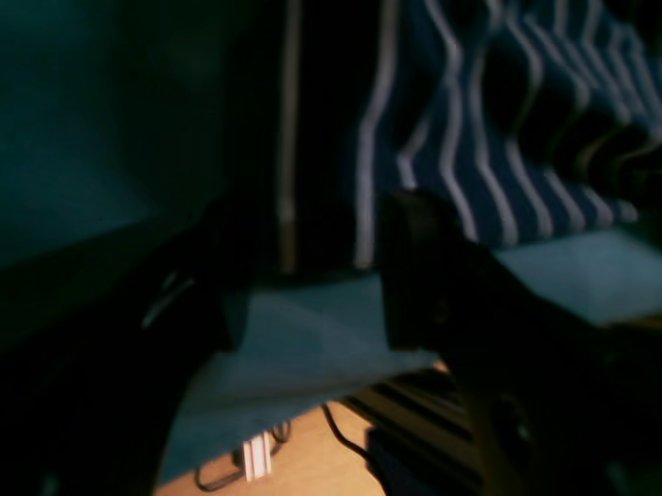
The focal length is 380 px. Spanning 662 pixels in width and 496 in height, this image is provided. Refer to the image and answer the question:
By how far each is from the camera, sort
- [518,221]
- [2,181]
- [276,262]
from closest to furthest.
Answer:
[2,181] → [276,262] → [518,221]

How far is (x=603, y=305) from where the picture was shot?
227 mm

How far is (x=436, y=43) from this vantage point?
14.5 centimetres

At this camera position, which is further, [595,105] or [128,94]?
[595,105]

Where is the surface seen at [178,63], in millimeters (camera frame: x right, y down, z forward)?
(-44, -53, 109)

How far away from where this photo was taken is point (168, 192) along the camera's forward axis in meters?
0.108

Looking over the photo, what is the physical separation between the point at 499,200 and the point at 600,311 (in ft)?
0.414

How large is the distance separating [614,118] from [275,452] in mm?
958

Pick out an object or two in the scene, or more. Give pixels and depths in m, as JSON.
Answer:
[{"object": "striped hem", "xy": [503, 138], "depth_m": 0.166}]

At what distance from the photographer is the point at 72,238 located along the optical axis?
9.7 centimetres

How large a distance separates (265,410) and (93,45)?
0.123 metres

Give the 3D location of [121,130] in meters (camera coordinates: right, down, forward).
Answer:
(-0.057, -0.032, 0.102)

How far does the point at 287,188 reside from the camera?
0.117 m

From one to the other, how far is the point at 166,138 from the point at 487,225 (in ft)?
0.419

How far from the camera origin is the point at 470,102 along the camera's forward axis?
0.153 m

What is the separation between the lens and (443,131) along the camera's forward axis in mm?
147

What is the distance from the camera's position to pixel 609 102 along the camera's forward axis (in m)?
0.188

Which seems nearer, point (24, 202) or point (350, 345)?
point (24, 202)
